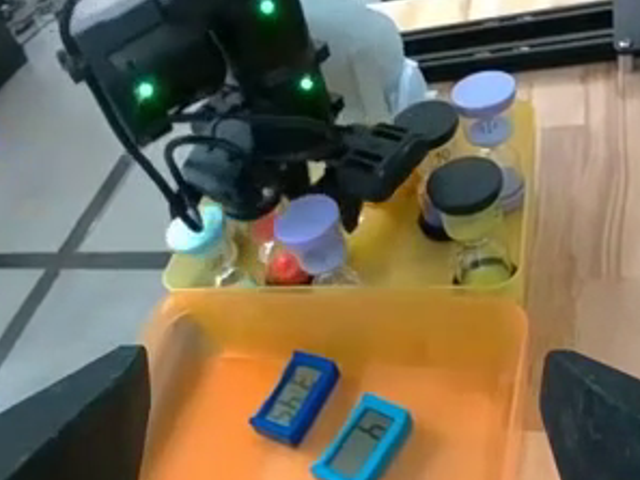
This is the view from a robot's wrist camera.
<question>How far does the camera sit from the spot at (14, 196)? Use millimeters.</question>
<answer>2618</answer>
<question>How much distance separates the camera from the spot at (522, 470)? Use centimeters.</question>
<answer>39.5</answer>
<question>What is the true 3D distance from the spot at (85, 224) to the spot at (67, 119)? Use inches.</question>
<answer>33.5</answer>
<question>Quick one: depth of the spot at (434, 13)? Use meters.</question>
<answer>0.803</answer>
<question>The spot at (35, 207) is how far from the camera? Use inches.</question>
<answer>98.7</answer>
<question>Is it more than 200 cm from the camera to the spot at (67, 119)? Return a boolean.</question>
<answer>True</answer>
